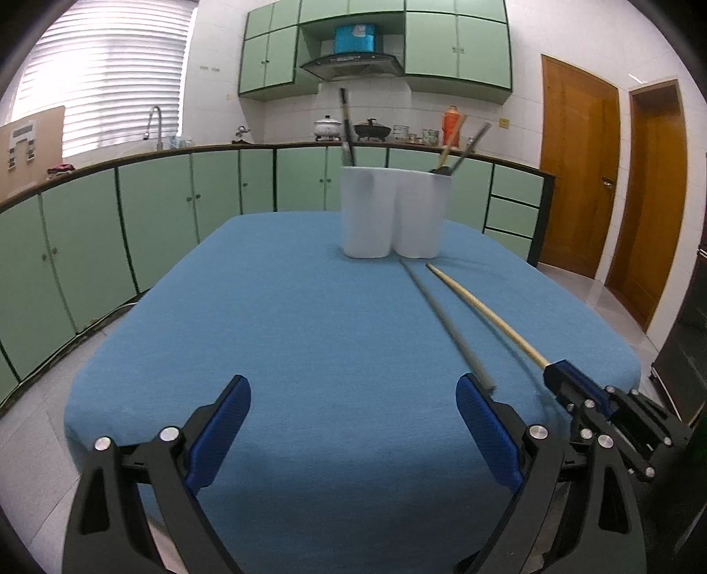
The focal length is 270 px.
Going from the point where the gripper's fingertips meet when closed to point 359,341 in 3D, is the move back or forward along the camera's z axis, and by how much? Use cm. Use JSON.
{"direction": "forward", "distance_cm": 7.6}

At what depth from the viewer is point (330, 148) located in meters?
1.759

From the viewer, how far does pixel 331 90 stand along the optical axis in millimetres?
1957

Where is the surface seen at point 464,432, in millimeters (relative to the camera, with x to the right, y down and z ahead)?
(65, 78, 136)

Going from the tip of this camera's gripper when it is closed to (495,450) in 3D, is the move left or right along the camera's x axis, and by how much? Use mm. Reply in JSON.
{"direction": "right", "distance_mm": 48}

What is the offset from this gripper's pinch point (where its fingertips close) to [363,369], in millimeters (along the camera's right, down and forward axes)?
(7, 12, 50)

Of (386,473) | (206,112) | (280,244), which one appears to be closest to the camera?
(386,473)

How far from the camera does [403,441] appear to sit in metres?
0.132

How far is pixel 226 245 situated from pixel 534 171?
1.850 meters

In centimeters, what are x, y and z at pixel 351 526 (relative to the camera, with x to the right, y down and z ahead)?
(-0.1, 10.0, 8.9)

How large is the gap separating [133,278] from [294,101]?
7.218ft

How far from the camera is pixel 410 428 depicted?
0.140 m

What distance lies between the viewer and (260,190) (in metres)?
1.894

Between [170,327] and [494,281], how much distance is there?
373 mm

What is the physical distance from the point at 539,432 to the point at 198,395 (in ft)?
0.585

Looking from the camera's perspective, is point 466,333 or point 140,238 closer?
point 466,333

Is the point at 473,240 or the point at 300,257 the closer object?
the point at 300,257

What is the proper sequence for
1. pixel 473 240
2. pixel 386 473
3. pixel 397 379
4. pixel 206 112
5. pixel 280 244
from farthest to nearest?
pixel 206 112 → pixel 473 240 → pixel 280 244 → pixel 397 379 → pixel 386 473

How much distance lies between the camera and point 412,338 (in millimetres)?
214

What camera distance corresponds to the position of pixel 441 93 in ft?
5.511

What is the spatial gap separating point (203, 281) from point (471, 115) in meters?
2.377

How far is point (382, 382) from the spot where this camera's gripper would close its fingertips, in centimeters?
4.9

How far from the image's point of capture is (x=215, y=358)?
177 mm

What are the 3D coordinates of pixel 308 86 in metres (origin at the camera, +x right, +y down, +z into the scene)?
(-0.400, -1.893, 1.822)

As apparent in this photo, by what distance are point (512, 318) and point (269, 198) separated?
2152 millimetres

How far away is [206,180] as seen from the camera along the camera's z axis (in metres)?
1.342

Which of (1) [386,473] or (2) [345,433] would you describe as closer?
(1) [386,473]
